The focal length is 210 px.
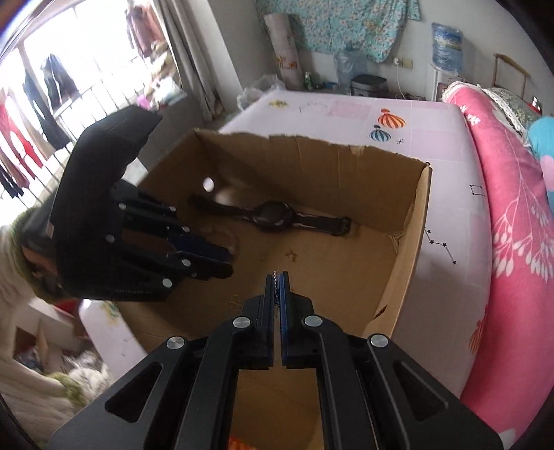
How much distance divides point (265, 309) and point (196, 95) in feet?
5.993

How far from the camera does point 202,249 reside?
191 mm

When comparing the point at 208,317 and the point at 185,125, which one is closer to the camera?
the point at 208,317

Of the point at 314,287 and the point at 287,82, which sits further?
the point at 287,82

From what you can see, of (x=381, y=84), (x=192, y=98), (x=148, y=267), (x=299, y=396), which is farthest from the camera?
(x=192, y=98)

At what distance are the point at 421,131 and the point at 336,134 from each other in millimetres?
173

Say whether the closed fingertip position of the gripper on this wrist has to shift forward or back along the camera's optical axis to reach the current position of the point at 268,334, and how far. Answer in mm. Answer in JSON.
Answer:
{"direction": "back", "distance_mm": 51}

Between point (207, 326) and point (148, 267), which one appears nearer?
point (148, 267)

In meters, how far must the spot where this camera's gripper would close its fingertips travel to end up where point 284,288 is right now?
0.026

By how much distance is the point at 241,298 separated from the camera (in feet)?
0.744

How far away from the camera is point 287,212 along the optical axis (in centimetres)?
26.0

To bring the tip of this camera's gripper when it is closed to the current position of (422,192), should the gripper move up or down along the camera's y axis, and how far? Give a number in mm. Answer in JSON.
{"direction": "up", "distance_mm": 63}

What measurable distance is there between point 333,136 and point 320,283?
27.3 cm

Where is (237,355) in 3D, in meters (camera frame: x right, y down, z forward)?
(-0.013, 0.046, 0.067)

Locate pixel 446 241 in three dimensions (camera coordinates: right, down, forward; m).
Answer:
(0.198, 0.014, 0.187)

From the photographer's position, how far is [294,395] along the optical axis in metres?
0.155

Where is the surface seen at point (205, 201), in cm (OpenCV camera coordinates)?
(-10.4, -4.1, 30.6)

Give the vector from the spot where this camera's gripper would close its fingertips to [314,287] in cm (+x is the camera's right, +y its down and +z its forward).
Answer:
(4.0, 2.5, 8.5)

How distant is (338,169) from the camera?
0.190m

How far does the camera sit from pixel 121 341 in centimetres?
22.8

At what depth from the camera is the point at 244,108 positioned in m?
1.400

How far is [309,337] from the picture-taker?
0.240ft

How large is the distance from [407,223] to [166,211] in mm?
236

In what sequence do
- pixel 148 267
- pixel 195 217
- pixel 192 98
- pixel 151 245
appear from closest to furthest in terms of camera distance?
1. pixel 148 267
2. pixel 151 245
3. pixel 195 217
4. pixel 192 98

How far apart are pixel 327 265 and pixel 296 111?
384mm

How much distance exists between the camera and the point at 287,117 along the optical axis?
0.434 m

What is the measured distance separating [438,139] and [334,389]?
41.0cm
